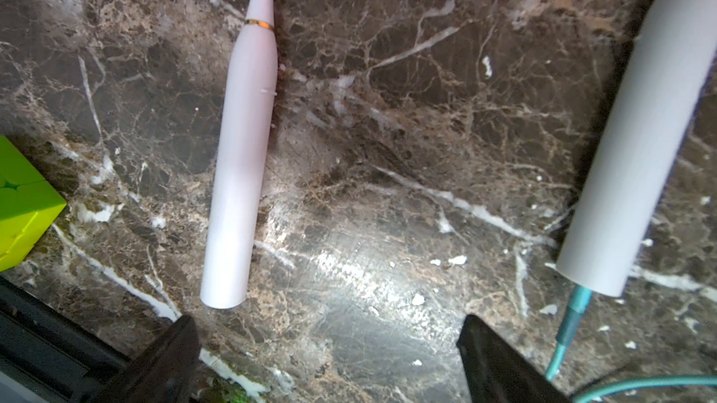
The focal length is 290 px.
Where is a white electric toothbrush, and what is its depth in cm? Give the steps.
Location: (254, 63)
Edge pixels: (223, 107), (271, 114)
Apparent span = √((271 − 223)² + (114 − 107)²) = 49 px
Physical span ≈ 2.3 cm
Depth = focal length × physical span ÷ apparent span = 290 × 2.3 ÷ 49 = 13.6 cm
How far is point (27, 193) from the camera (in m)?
0.16
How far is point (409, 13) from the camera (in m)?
0.14
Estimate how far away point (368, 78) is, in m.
0.15
